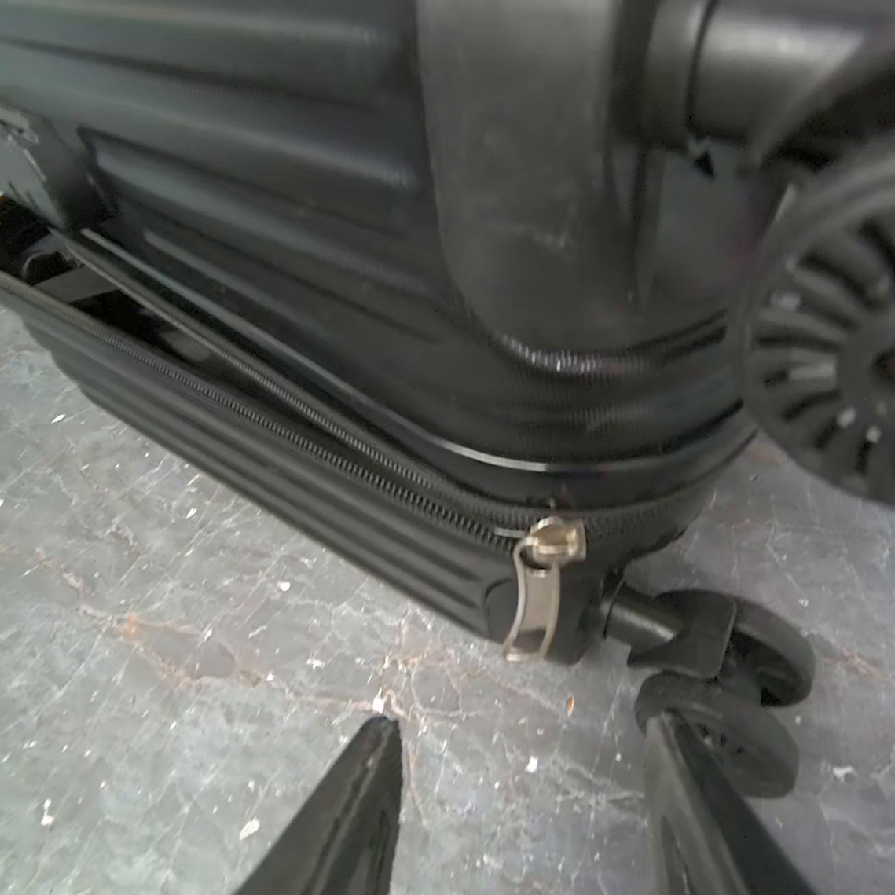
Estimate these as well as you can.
In the image from the wrist camera, what shift lines the gripper up on the zipper track at (304, 434)?
6.9cm to the left, then 2.2cm up.
What's the camera depth reading for the zipper track at (304, 434)?
About 16.2cm.
